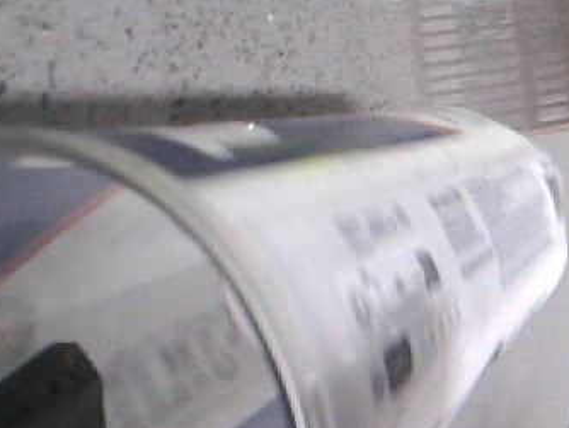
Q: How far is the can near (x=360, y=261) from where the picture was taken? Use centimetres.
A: about 12.1 cm
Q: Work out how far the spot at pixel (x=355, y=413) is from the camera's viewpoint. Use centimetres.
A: about 11.1 cm
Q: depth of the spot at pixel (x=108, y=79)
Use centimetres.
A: about 18.2 cm
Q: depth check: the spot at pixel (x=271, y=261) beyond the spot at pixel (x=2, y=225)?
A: no
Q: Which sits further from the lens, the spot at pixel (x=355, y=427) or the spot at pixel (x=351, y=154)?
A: the spot at pixel (x=351, y=154)
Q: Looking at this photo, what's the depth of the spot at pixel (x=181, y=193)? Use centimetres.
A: about 10.1 cm
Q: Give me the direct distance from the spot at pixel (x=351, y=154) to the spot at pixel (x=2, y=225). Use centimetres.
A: about 6.0 cm
